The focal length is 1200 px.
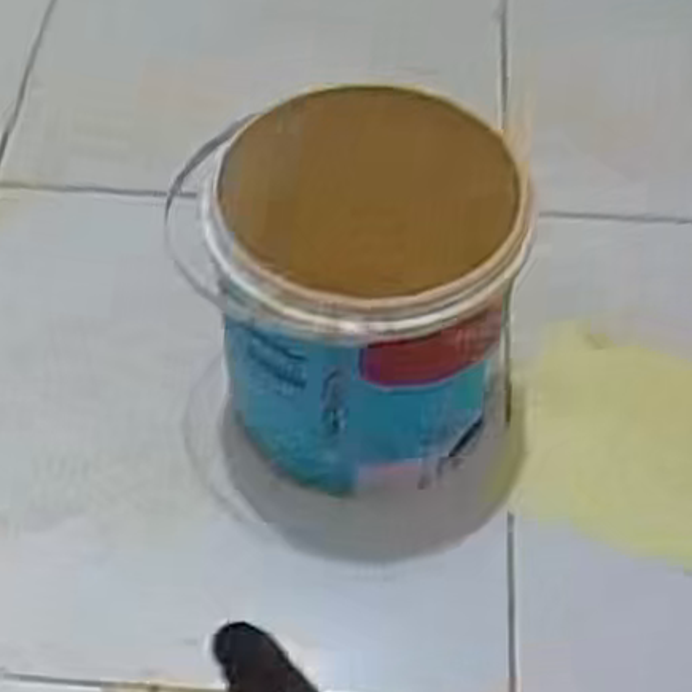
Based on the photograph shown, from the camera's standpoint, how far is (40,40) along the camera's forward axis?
920 mm

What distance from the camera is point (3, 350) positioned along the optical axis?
34.01 inches

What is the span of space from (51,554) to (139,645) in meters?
0.08

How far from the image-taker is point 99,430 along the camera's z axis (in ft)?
2.60

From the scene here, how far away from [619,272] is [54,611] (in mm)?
479

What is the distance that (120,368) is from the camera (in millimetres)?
851

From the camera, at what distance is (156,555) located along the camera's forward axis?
0.73m

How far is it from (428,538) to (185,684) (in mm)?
189

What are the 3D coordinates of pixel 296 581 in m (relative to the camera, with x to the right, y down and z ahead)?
(-0.031, 0.146, 0.735)

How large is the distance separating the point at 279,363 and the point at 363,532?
6.39 inches

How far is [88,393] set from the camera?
826 millimetres

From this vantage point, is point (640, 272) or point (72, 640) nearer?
point (72, 640)

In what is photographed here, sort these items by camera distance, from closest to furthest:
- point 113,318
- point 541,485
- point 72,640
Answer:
point 72,640 < point 541,485 < point 113,318

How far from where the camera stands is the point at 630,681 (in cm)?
68.7

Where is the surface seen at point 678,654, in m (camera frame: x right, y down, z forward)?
(0.193, 0.180, 0.697)

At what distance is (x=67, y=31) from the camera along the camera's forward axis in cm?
91.9

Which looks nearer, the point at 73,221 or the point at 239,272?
the point at 239,272

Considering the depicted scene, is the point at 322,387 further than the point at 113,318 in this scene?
No

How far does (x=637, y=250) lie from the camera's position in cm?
91.5

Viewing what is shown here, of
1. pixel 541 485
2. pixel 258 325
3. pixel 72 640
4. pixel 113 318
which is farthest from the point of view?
pixel 113 318

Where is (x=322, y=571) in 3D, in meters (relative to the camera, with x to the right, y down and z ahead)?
(-0.015, 0.141, 0.741)

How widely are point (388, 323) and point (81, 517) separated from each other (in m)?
0.26

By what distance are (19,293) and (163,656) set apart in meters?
0.33
